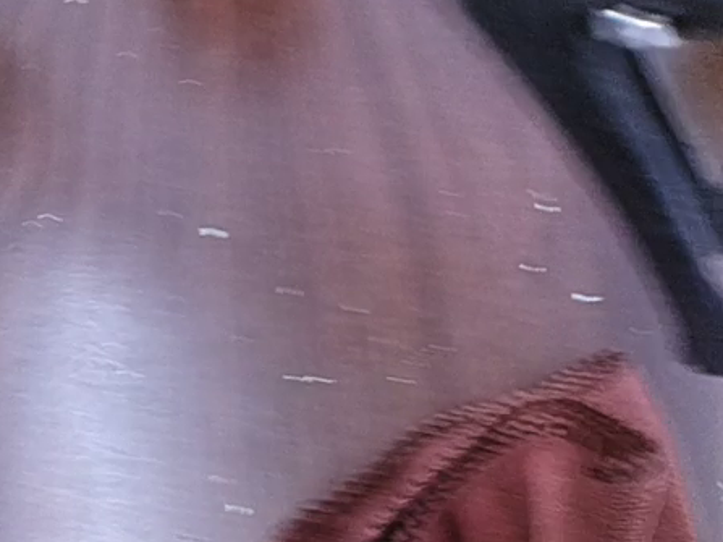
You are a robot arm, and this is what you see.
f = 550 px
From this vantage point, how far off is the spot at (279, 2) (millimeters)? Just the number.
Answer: 212
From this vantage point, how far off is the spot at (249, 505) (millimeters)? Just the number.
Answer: 146
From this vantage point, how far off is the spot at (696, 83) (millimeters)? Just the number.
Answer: 219
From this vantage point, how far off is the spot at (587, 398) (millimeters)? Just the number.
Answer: 152
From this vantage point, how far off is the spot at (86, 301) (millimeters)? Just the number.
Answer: 163
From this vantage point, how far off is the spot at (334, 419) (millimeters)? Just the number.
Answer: 157
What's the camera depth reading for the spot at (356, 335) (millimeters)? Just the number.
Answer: 166
